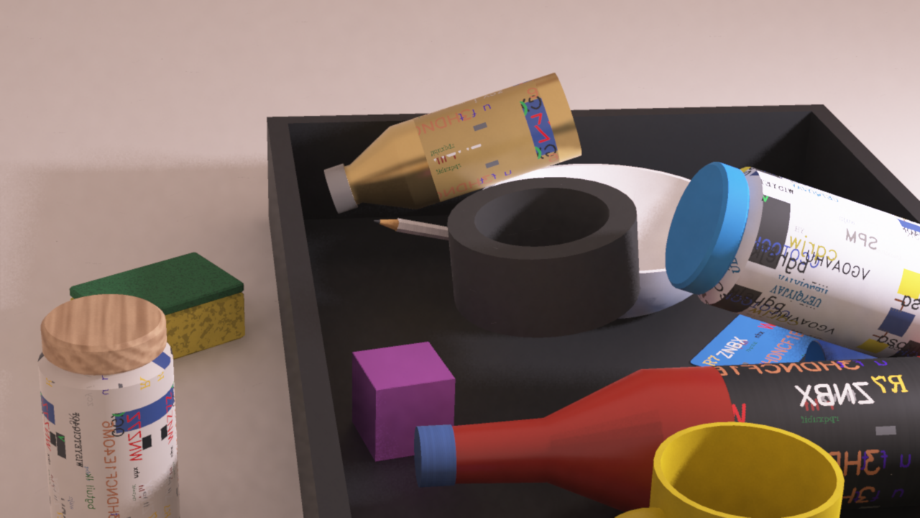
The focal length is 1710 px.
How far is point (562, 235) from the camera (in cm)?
100.2
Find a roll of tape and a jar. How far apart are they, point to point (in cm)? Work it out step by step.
Roll of tape: at (544, 274), depth ~ 91.4 cm
Jar: at (798, 260), depth ~ 85.6 cm
Offset in the image plane ~ 12.5 cm
Depth offset = 91.4 - 85.6 = 5.8 cm
Distance = sqrt(offset in the image plane**2 + depth offset**2) = sqrt(12.5**2 + 5.8**2) = 13.8 cm
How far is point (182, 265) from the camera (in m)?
1.041
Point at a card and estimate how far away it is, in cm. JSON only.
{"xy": [753, 344], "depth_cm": 104.1}
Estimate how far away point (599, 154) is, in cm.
120.7
